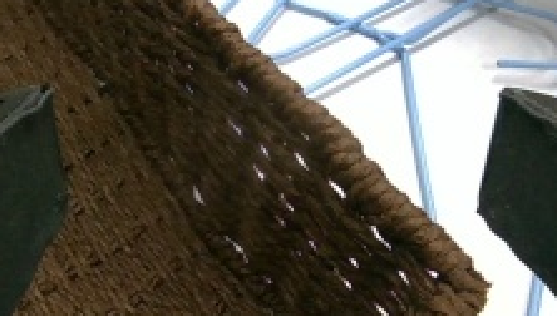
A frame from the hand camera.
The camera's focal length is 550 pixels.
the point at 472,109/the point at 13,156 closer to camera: point at 13,156
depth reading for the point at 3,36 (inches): 11.5
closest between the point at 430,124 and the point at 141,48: point at 141,48
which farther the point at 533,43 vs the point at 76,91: point at 533,43
